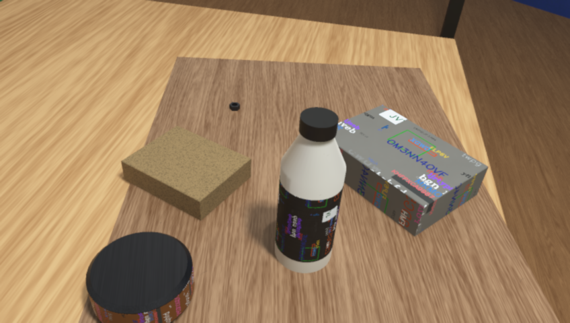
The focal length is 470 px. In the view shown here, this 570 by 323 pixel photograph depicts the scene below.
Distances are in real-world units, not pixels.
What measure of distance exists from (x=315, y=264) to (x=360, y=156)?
0.141m

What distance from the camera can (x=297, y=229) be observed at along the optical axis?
0.402m

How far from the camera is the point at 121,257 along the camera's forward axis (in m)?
0.391

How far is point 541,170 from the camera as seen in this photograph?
1926 mm

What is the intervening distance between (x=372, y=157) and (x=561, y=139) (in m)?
1.985

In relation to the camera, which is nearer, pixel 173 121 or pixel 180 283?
pixel 180 283

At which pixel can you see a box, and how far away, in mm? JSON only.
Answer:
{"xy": [187, 171], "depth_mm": 497}

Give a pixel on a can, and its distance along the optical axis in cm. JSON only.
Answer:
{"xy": [141, 279], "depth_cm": 37.5}

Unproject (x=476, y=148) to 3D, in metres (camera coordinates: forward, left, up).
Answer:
(0.617, -0.252, 0.017)

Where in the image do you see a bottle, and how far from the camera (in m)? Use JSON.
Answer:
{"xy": [310, 193], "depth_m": 0.374}

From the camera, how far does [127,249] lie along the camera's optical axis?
1.308ft

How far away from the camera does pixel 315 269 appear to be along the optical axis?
0.434 m

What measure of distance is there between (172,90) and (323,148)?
386 mm

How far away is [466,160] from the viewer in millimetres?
518

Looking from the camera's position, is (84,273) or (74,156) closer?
(84,273)

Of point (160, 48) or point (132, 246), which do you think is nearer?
point (132, 246)

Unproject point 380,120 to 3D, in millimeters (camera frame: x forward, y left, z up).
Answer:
(573, -117, 50)

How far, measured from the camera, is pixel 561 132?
7.114 ft

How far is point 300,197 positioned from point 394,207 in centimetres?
14.9

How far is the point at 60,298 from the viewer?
0.399m
